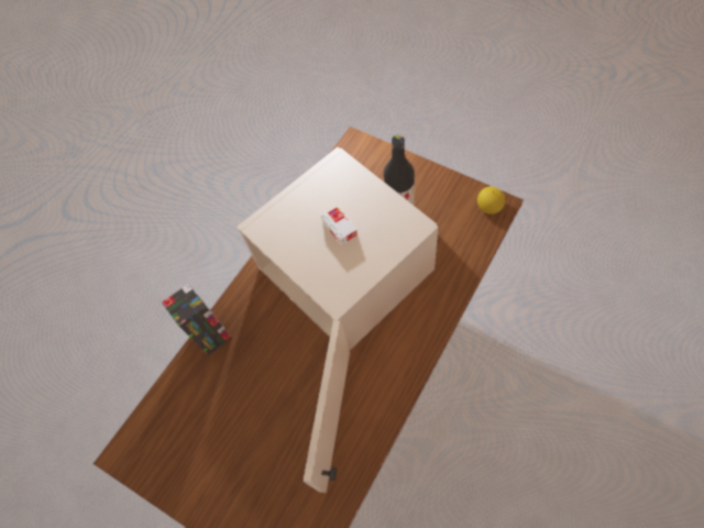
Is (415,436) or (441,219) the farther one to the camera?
(415,436)

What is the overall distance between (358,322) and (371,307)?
0.150 ft

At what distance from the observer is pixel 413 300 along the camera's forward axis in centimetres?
136.2

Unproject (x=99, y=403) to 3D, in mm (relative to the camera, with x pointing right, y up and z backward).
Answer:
(-1001, -555, -2273)

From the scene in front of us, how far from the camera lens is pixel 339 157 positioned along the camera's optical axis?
52.31 inches

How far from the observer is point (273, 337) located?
1353 millimetres

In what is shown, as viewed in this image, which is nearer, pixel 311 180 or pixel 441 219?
pixel 311 180

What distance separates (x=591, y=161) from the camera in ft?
8.531

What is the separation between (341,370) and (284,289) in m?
0.287

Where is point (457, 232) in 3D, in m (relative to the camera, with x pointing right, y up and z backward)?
(0.280, 0.083, -1.441)

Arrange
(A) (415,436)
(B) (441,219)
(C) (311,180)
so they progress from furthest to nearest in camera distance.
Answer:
(A) (415,436), (B) (441,219), (C) (311,180)

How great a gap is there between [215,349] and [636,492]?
1600mm

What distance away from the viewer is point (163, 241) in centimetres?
260.5

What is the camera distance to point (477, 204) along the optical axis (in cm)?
144.9

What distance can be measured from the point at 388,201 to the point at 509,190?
4.859ft

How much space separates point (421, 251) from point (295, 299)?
35.0 cm

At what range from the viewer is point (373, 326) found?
1.332 m

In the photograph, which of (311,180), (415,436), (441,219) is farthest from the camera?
(415,436)

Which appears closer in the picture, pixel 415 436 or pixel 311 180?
pixel 311 180

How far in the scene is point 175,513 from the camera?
119.0cm

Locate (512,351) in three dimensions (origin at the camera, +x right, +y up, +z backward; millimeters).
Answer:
(656, -359, -2201)

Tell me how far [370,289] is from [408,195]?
0.316m

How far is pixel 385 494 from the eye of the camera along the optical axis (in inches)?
78.82
